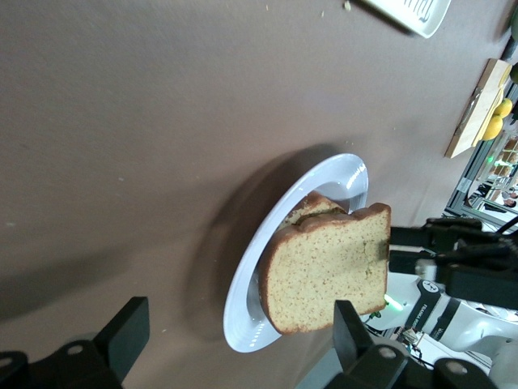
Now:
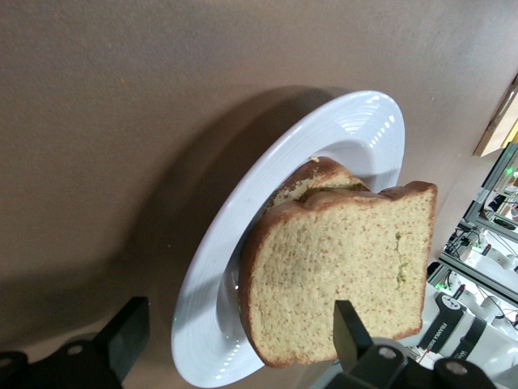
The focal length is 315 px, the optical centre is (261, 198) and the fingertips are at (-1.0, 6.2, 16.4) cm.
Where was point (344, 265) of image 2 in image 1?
[327, 265]
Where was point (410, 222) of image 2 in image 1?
[372, 233]
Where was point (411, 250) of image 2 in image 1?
[374, 252]
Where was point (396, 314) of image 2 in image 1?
[366, 296]
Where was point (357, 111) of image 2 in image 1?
[332, 168]
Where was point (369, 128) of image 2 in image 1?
[342, 173]
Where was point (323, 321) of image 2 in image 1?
[315, 303]
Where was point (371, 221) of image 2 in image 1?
[344, 235]
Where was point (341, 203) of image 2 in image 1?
[323, 226]
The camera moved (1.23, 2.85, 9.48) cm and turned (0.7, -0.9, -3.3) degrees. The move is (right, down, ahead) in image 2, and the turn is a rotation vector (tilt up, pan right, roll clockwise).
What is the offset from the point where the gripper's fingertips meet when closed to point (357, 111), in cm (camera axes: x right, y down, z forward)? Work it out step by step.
Same point in image 1: (332, 168)
Lens distortion: small
Without the rotation = (332, 168) rotated by (-0.7, 0.9, 3.3) degrees = (339, 176)
Parallax in y = 176 - 111 = 65 px
Pixels from centre = 176 - 198 = -22 px
Depth = (focal length * move down - pixels from centre * move ahead) / parallax = (315 * 2.85 - (-22) * 9.48) / 65 = (897.75 - (-208.56)) / 65 = 1106.31 / 65 = 17.0 cm
Right of the camera = (x - centre x) * depth / focal length = (357 - 261) * 17.0 / 315 = 5.2 cm
Down from the camera = (y - centre y) * depth / focal length = (111 - 198) * 17.0 / 315 = -4.7 cm
Offset = (right, down, depth) - fingertips = (5.2, -4.7, 17.0) - (-1.0, 6.2, 16.4) = (6.2, -10.9, 0.6) cm
Between the fingers? no
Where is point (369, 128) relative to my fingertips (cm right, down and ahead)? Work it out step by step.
Same point in image 1: (342, 173)
Lens distortion: small
Without the rotation = (342, 173) rotated by (-0.7, 0.9, 3.3) degrees = (348, 182)
Parallax in y = 182 - 128 = 54 px
Pixels from centre = 182 - 198 = -16 px
Depth = (focal length * move down - pixels from centre * move ahead) / parallax = (315 * 2.85 - (-16) * 9.48) / 54 = (897.75 - (-151.68)) / 54 = 1049.43 / 54 = 19.4 cm
Right of the camera = (x - centre x) * depth / focal length = (369 - 261) * 19.4 / 315 = 6.7 cm
Down from the camera = (y - centre y) * depth / focal length = (128 - 198) * 19.4 / 315 = -4.3 cm
Offset = (right, down, depth) - fingertips = (6.7, -4.3, 19.4) - (-1.0, 6.2, 16.4) = (7.7, -10.5, 3.0) cm
Between the fingers? no
